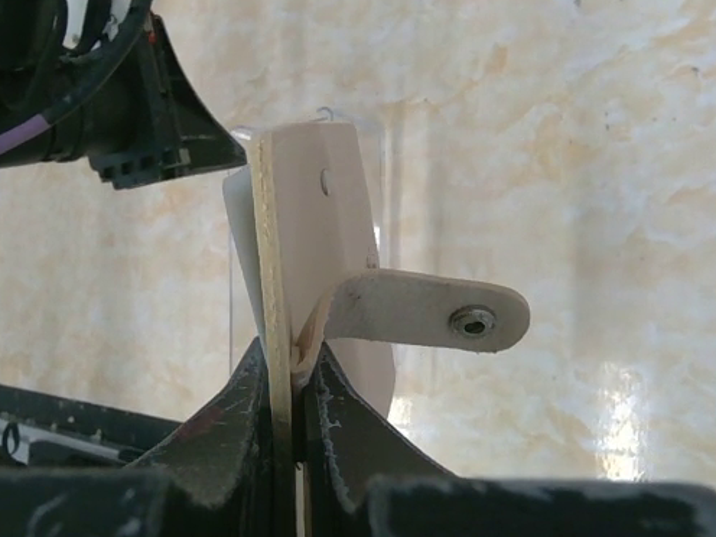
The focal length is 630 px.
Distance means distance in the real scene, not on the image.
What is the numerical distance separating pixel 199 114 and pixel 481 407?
10.55 inches

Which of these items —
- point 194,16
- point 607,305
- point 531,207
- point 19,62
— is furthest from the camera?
point 194,16

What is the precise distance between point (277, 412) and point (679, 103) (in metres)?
0.347

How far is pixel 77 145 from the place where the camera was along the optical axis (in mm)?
327

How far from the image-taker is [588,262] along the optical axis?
38.3 centimetres

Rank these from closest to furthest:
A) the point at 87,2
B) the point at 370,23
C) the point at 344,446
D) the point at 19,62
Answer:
the point at 344,446 → the point at 19,62 → the point at 87,2 → the point at 370,23

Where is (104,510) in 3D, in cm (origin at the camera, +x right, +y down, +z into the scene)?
(-1.3, 1.2, 3.1)

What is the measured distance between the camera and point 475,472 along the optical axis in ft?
1.347

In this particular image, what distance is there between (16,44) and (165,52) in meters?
0.116

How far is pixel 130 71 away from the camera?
0.345 m

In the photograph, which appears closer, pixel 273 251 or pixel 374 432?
pixel 374 432

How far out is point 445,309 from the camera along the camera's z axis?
173mm

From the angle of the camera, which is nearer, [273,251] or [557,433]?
[273,251]

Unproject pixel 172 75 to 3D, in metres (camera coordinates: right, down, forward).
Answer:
(-0.117, -0.121, 0.383)

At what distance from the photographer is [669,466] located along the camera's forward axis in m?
0.352

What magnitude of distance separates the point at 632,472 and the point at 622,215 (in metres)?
0.146

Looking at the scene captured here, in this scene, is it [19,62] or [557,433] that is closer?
[19,62]

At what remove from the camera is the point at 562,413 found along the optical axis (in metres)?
0.384

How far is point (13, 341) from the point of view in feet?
2.389

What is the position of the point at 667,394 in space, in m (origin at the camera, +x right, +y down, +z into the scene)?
(0.169, 0.069, 0.356)

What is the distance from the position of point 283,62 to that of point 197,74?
0.108 meters

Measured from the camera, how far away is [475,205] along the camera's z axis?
0.424m

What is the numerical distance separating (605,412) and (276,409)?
318mm
